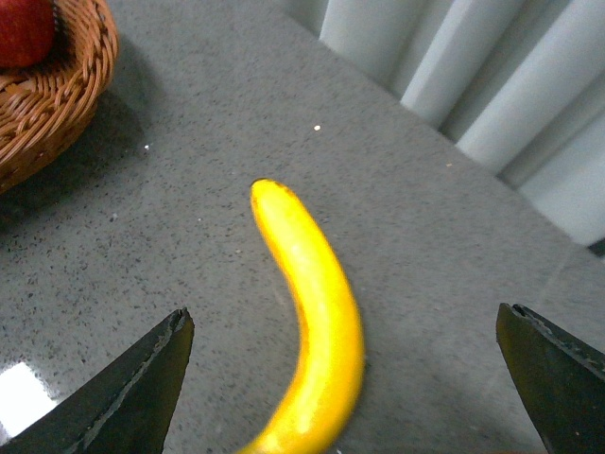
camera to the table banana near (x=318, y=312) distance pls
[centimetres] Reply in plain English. From the viewpoint of this photo, the table banana near (x=318, y=312) is 23.2 centimeters away.
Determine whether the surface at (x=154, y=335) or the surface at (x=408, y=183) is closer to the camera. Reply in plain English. Between the surface at (x=154, y=335) and the surface at (x=408, y=183), the one closer to the camera is the surface at (x=154, y=335).
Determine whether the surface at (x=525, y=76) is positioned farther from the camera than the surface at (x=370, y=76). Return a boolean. false
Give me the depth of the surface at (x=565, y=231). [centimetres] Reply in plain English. Measured from the camera, the surface at (x=565, y=231) is 35.7 centimeters away.
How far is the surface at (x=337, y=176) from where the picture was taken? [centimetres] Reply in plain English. The estimated depth of the surface at (x=337, y=176) from the camera is 33.7 centimeters.
